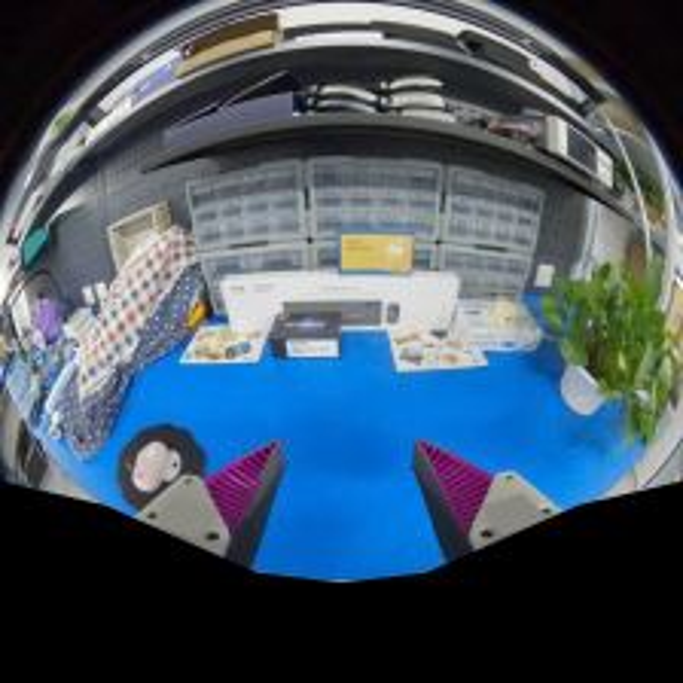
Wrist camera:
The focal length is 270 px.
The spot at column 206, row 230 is 256 millimetres above the tabletop.
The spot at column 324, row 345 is 36 millimetres above the tabletop.
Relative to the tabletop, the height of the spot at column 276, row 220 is 257 millimetres.
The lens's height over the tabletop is 371 millimetres.
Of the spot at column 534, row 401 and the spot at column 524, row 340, the spot at column 534, row 401 is lower.
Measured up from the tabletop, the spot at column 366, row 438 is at 0 millimetres.
